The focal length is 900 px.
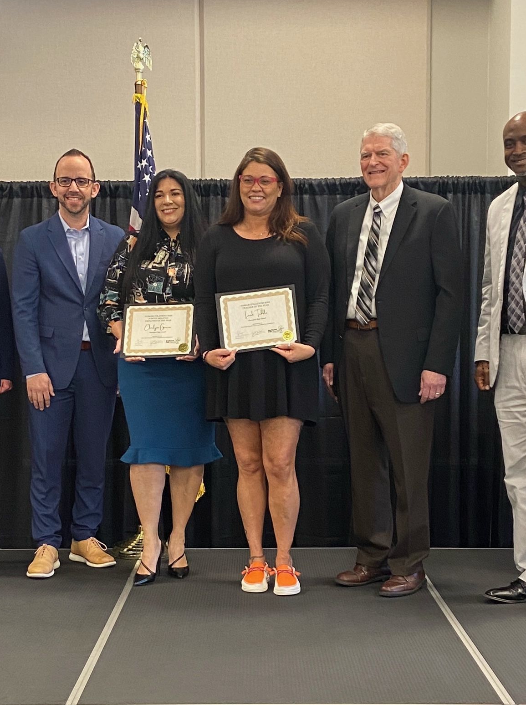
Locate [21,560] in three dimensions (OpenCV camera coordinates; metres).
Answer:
(-1.11, 0.96, 4.08)

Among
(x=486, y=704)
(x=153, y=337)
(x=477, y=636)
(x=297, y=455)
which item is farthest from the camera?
(x=297, y=455)

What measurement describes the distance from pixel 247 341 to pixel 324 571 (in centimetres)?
111

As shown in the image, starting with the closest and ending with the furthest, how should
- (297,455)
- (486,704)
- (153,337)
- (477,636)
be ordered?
(486,704), (477,636), (153,337), (297,455)

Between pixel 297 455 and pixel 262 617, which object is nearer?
pixel 262 617

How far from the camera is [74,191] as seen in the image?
3755 millimetres

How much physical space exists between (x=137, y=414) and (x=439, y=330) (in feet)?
4.01

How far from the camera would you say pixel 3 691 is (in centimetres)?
250

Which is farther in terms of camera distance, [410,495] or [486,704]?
[410,495]

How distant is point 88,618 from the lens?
316 cm

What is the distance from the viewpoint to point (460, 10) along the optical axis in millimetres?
5218

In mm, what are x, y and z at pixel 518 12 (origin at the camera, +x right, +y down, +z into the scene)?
(1317, -1753, 4769)

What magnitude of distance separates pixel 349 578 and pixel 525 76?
9.17ft

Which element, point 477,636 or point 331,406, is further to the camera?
point 331,406

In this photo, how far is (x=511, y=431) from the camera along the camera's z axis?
340 centimetres

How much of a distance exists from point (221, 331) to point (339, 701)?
1459 millimetres

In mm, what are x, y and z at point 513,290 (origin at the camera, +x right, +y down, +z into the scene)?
(927, -229, 3363)

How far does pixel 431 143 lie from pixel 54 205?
2172mm

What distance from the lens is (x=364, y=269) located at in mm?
3422

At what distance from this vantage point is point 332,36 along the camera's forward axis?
520 cm

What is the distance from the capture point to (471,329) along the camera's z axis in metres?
4.48

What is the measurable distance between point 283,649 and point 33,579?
4.42ft

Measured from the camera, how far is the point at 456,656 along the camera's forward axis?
2.76 metres
